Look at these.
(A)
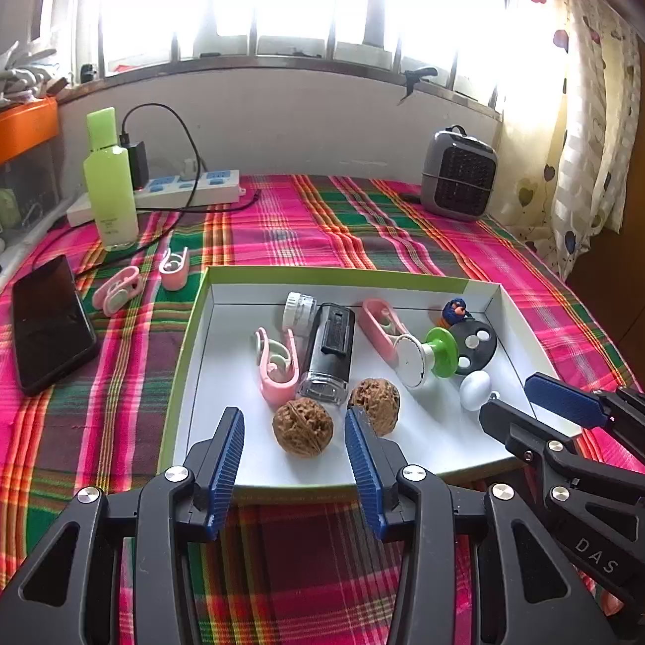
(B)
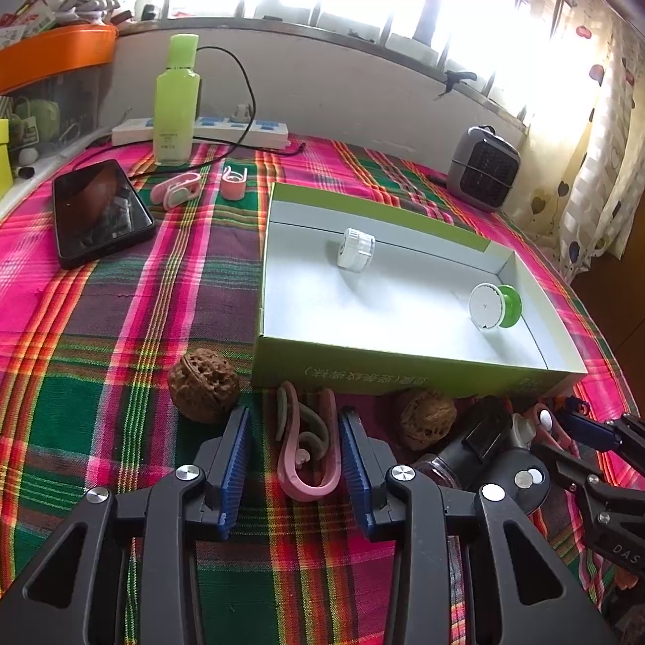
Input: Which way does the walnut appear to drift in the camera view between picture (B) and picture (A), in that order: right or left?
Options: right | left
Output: right
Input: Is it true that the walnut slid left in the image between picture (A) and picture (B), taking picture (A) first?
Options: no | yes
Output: yes
